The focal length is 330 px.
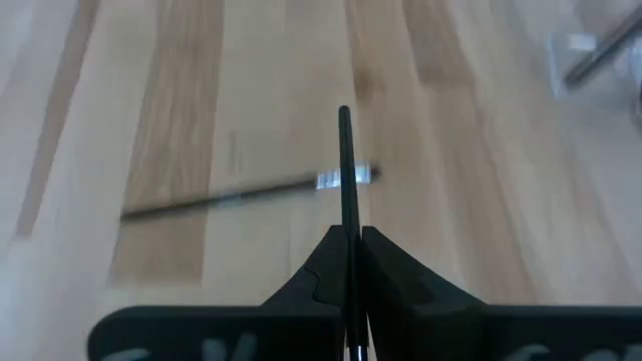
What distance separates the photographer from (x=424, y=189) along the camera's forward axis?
0.601ft

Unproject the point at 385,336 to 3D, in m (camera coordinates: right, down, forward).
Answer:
(0.014, 0.035, 0.073)

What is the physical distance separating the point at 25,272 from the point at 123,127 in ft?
0.292

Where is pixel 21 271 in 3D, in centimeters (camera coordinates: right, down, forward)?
(-14.9, 4.5, 16.1)

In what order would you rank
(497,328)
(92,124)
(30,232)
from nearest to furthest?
(497,328) < (30,232) < (92,124)

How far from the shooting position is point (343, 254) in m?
0.082

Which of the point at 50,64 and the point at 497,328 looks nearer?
the point at 497,328

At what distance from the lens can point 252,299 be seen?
15.8cm

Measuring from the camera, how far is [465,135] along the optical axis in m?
0.198

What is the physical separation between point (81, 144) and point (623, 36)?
12.82 inches

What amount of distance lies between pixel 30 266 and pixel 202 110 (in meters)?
0.119

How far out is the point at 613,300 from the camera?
0.162 metres

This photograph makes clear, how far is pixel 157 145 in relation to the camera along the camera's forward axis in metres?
0.190

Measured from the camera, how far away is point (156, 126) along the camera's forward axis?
0.195 m

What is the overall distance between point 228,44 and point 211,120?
0.203ft

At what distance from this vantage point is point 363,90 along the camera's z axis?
209 mm

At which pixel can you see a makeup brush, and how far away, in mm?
(328, 181), 183 mm
